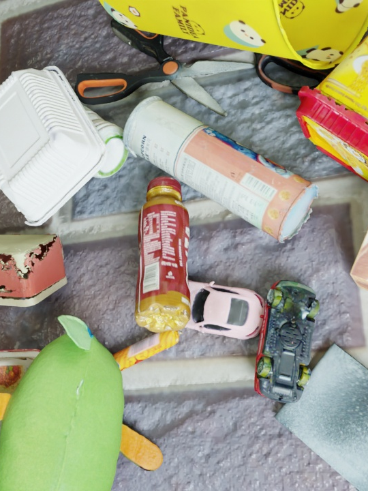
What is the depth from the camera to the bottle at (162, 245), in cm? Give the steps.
Edges: (168, 176), (161, 332)
Physical span across the view ≈ 16.9 cm
Apparent span = √((168 − 161)² + (332 − 176)²) = 156 px
Focal length ≈ 630 px
Depth = focal length × physical span ÷ apparent span = 630 × 16.9 ÷ 156 = 68.2 cm
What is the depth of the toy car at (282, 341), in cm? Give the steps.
Edges: (295, 281), (278, 401)
Physical span across the view ≈ 12.0 cm
Apparent span = √((295 − 278)² + (401 − 281)²) = 121 px
Depth = focal length × physical span ÷ apparent span = 630 × 12.0 ÷ 121 = 62.5 cm
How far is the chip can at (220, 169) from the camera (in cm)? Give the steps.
Edges: (131, 112), (308, 218)
Physical span across the view ≈ 22.3 cm
Apparent span = √((308 − 131)² + (218 − 112)²) = 206 px
Depth = focal length × physical span ÷ apparent span = 630 × 22.3 ÷ 206 = 68.2 cm
